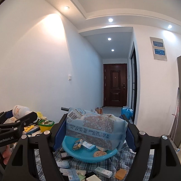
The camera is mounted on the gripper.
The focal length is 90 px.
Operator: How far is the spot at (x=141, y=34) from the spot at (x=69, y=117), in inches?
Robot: About 76.6 in.
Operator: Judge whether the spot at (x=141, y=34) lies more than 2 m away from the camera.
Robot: No.
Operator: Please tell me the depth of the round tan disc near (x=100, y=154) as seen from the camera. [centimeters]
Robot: About 38.7 cm.
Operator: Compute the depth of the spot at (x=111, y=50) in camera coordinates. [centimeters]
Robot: About 299.4 cm.
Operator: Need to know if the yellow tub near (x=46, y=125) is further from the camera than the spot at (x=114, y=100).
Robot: No.
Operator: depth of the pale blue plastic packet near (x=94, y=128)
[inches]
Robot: About 3.5 in.
